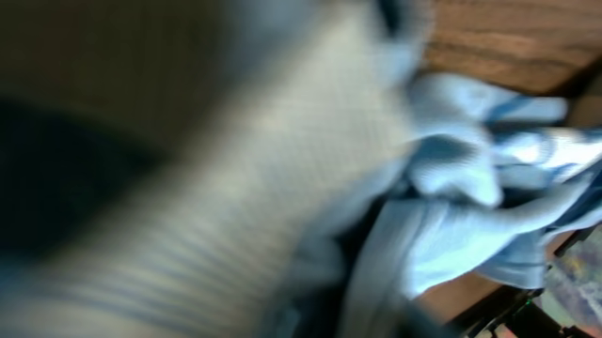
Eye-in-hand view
Q: Camera-to-spot at pixel column 315, row 115 range in cm?
A: Roughly 6.6 cm
Q: Camera-to-spot at pixel column 463, row 145 range in cm?
A: Roughly 9.3 cm
Q: Camera-to-spot at pixel column 311, row 84 range in cm?
A: Roughly 6.2 cm
Q: Camera-to-spot at pixel column 372, row 105 range in cm?
A: Roughly 7.1 cm
Q: Camera-to-spot at pixel column 269, row 158 range in cm?
A: Roughly 6.4 cm
Q: Camera-to-spot at pixel column 397, row 28 range in cm?
A: Roughly 7.2 cm
Q: The spot at pixel column 466, row 49 is how far from the camera in cm?
A: Roughly 9.3 cm
